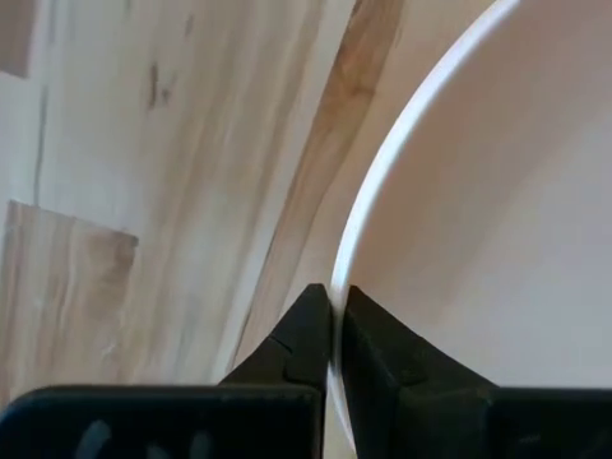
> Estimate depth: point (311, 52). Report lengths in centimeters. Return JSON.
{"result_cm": 13.1}
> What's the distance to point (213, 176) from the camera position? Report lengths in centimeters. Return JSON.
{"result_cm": 14.0}
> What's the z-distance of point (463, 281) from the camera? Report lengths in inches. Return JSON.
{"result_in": 4.6}
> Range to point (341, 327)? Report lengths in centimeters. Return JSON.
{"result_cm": 9.1}
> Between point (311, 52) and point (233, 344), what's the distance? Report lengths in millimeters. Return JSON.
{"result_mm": 110}
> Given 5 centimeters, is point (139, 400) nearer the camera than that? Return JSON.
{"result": true}
